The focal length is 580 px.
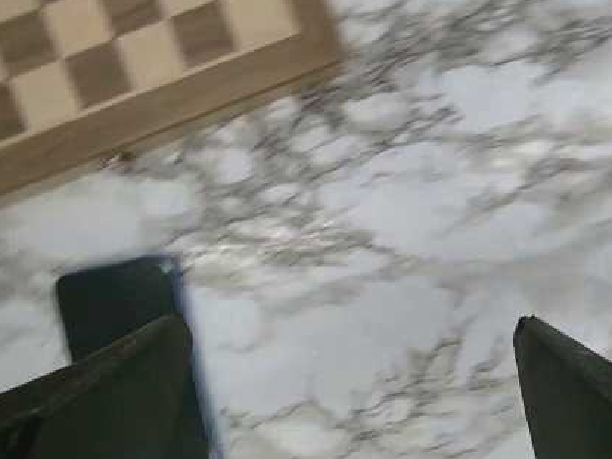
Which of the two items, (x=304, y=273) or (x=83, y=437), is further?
(x=304, y=273)

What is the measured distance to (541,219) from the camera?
0.332 metres

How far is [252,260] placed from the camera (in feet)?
1.136

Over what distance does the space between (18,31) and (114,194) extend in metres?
0.098

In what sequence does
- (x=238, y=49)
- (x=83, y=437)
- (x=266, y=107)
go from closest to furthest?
1. (x=83, y=437)
2. (x=238, y=49)
3. (x=266, y=107)

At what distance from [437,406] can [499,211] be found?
122mm

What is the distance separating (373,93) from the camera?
344mm

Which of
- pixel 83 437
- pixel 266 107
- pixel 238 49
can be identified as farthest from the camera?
pixel 266 107

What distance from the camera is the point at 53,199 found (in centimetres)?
35.8

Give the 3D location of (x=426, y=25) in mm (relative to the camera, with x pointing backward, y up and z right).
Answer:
(-342, 121, 72)

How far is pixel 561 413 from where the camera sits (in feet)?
0.349

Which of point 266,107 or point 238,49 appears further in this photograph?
point 266,107

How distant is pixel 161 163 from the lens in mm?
353

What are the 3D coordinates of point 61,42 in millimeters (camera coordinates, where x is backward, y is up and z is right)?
(-334, 101, -131)

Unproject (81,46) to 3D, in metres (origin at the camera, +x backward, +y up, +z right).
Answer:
(-0.333, 0.099, -0.120)

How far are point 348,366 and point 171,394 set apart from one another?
0.211 metres

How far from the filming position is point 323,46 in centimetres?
32.3

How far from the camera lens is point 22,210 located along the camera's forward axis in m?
0.359

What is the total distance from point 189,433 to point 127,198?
0.141m

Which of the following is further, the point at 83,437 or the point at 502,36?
the point at 502,36

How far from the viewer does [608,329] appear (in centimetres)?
32.7

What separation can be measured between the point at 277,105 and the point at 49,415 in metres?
0.278

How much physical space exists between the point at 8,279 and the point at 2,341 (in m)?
0.037
